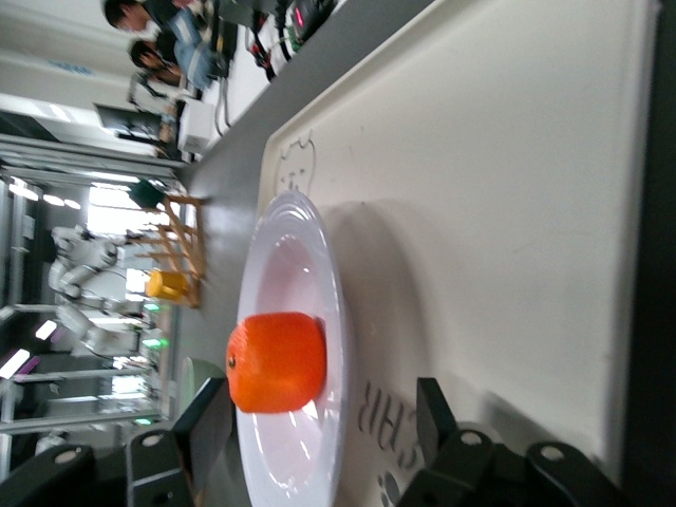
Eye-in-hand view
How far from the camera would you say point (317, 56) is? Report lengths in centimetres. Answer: 35.2 centimetres or so.
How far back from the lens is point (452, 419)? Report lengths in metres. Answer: Roughly 0.120 metres from the viewpoint.
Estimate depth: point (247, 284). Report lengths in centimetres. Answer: Point (247, 284) sits about 35.1 centimetres away.
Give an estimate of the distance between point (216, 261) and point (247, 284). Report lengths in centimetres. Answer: I get 43.1 centimetres.
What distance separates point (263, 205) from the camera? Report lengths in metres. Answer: 0.443 metres from the camera.
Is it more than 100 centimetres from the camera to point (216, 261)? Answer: no
